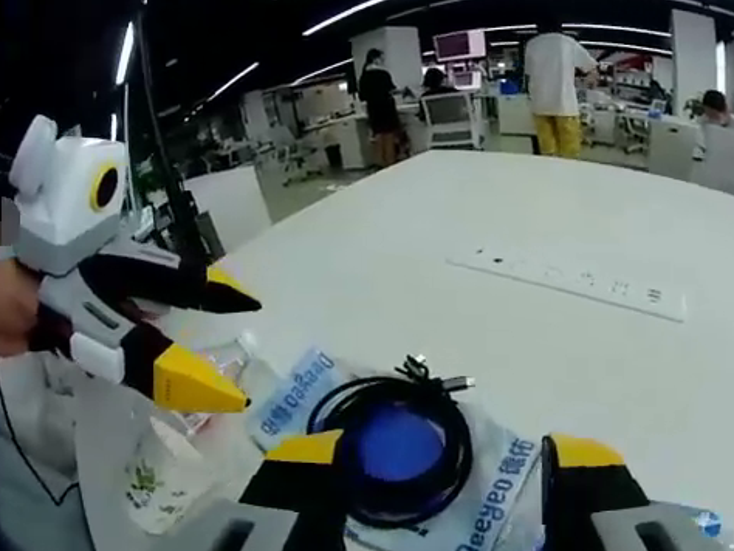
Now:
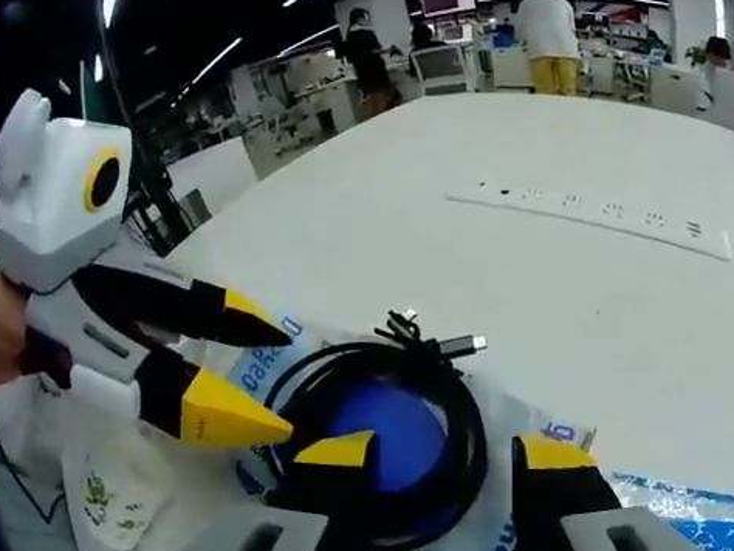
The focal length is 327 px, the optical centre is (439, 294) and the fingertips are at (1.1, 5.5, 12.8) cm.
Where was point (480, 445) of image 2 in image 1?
[467, 453]
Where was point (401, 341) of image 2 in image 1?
[413, 377]
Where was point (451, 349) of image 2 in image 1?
[450, 385]
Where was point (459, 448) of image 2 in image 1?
[452, 454]
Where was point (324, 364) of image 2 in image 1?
[353, 391]
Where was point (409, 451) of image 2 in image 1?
[414, 454]
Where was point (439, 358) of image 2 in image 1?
[441, 391]
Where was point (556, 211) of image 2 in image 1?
[539, 280]
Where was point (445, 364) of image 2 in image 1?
[445, 395]
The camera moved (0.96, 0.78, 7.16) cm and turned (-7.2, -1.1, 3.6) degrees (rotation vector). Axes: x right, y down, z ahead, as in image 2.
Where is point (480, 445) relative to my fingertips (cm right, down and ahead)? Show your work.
Same point in image 1: (467, 453)
Lens distortion: too large to triangulate
Estimated depth: about 13.3 cm
Right of the camera: about 1.8 cm
Down from the camera: about 6.6 cm
Offset = (right, down, depth) - fingertips = (1.8, 6.6, 13.3) - (1.1, 5.5, 12.8) = (0.7, 1.1, 0.5) cm
Would the fingertips close on that exact spot? maybe
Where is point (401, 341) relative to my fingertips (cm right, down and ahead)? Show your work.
Same point in image 1: (413, 377)
Lens distortion: small
Corrected for the turn = (413, 377) rotated by (7.2, 1.1, -3.6) degrees = (424, 336)
Parallax in x = 424 - 401 = 23 px
Pixels from centre = 424 - 439 = -15 px
Depth = (focal length * move right - pixels from centre * move ahead) / parallax = (327 * 0.96 - (-15) * 7.16) / 23 = (313.92 - (-107.4)) / 23 = 421.32 / 23 = 18.3 cm
Right of the camera = (x - centre x) * depth / focal length = (401 - 439) * 18.3 / 327 = -2.1 cm
Down from the camera = (y - centre y) * depth / focal length = (341 - 294) * 18.3 / 327 = 2.6 cm
Offset = (right, down, depth) - fingertips = (-2.1, 2.6, 18.3) - (1.1, 5.5, 12.8) = (-3.2, -2.9, 5.5) cm
Would the fingertips close on that exact spot? no
